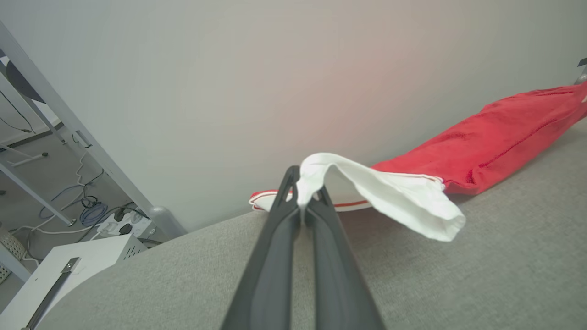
What's the depth of the surface at column 279, row 175 in this frame?
51.6 cm.
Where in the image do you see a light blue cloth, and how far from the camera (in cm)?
Not in this picture.
I'm checking: the white box further than 110 cm from the camera? Answer yes or no.
No.
Locate a pale wall with one point.
column 275, row 69
